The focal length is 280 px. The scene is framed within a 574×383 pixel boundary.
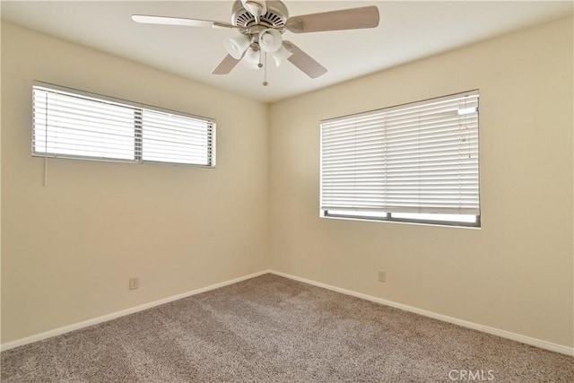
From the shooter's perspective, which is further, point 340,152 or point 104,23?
point 340,152

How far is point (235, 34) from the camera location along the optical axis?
7.61 ft

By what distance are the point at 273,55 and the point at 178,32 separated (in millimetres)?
1075

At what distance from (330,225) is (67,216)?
2.68 m

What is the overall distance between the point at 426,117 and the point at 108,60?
3.12 meters

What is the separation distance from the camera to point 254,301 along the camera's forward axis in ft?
10.1

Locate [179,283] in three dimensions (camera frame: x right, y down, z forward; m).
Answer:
(-1.22, 1.05, 3.17)

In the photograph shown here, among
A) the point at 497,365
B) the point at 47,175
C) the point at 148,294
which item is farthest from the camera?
the point at 148,294

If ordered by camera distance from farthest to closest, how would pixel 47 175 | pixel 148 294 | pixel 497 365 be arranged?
1. pixel 148 294
2. pixel 47 175
3. pixel 497 365

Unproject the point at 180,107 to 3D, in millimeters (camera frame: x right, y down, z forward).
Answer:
(-1219, -967, 3188)

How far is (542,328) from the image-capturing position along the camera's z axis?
2.17 metres

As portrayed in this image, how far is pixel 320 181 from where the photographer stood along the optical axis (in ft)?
11.8

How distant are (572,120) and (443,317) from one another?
1901mm

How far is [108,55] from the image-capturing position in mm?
2646

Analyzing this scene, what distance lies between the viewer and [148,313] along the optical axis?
9.04 feet

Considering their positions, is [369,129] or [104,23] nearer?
[104,23]

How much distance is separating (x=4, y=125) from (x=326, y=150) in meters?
3.03

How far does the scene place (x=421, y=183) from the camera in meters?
2.75

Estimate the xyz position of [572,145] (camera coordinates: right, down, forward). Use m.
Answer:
(2.10, -0.34, 2.04)

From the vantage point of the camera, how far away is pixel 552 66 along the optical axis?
2123 mm

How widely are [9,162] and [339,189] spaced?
3.08 m

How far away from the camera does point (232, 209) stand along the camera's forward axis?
12.2 feet

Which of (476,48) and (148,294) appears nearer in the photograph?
(476,48)
